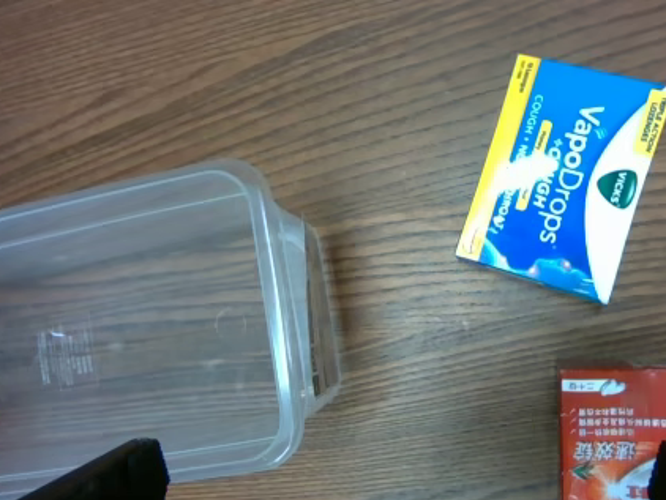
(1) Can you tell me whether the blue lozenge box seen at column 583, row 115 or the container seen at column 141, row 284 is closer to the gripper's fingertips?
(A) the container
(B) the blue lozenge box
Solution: (B)
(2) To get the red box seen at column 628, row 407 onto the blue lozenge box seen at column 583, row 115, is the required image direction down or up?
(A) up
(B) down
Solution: (A)
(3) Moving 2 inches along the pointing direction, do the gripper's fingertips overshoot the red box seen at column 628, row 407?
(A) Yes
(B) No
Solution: (B)
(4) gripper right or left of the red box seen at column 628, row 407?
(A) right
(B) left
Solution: (B)
